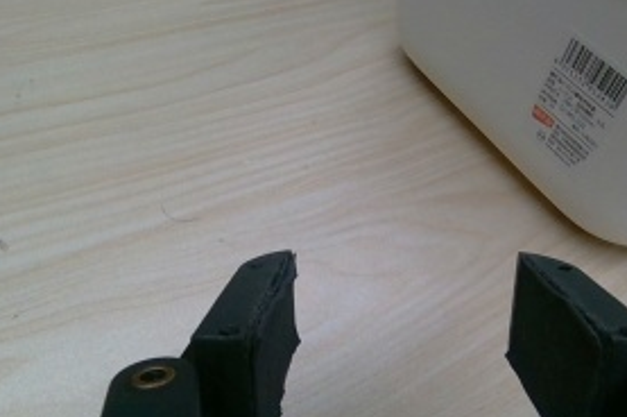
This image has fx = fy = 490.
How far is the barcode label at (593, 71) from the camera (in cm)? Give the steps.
Real span ≈ 2.3 cm
Edges: (566, 48), (623, 97)
Span in pixels = √((623 − 566)² + (97 − 48)²) = 75 px
Depth = focal length × real span / span in pixels = 490 × 2.3 / 75 = 15.0 cm
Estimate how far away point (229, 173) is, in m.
0.189
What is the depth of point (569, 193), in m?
0.173
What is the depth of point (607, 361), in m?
0.072
